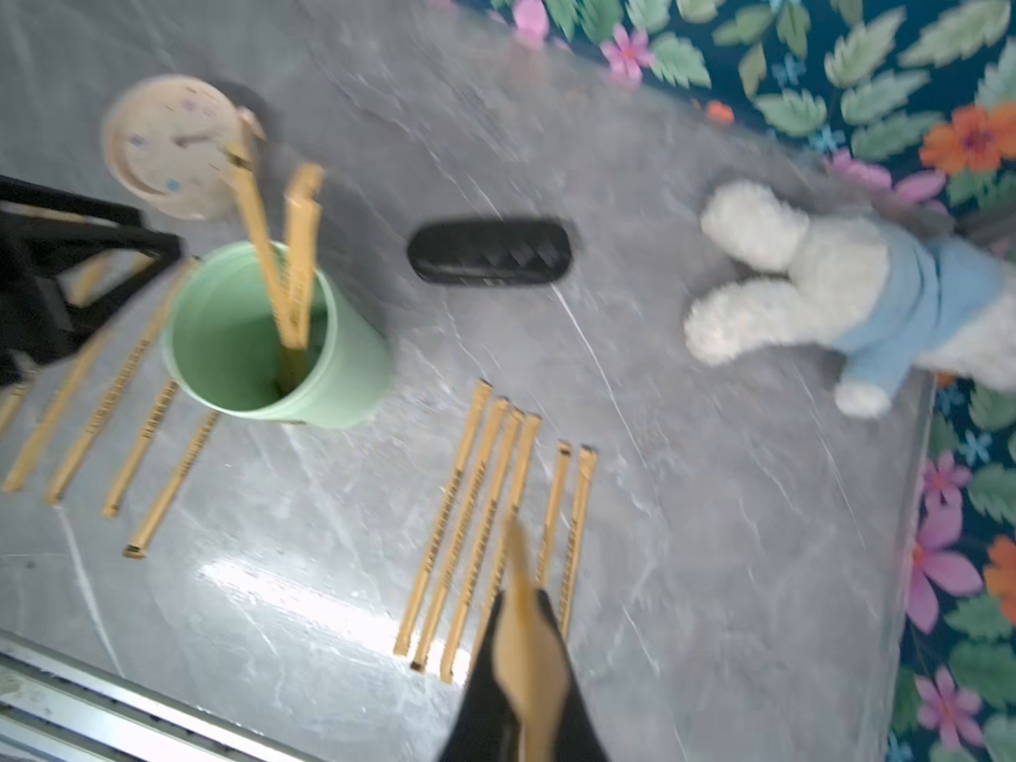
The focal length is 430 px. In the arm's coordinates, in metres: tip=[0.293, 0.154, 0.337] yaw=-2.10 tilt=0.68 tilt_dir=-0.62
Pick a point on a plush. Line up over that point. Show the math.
Plush: at (907, 303)
Where the gripper would land: (512, 614)
Offset right in the picture: about 0.349 m
Offset up in the picture: about 0.162 m
Picture right, in the arm's axes = (cos(yaw), sin(yaw)) = (cos(-2.10), sin(-2.10)) = (-0.505, -0.863)
Picture up, in the arm's axes = (-sin(yaw), cos(yaw)) = (0.863, -0.505)
Move = offset right * picture right + offset up * picture up = 0.349 * (-0.505, -0.863) + 0.162 * (0.863, -0.505) = (-0.036, -0.383) m
New position = tip + move = (0.293, 0.154) + (-0.036, -0.383) = (0.257, -0.229) m
Distance to move = sqrt((-0.036)^2 + (-0.383)^2) = 0.385 m
Lined up before moving (within 0.02 m)? 0.385 >= 0.02, so no
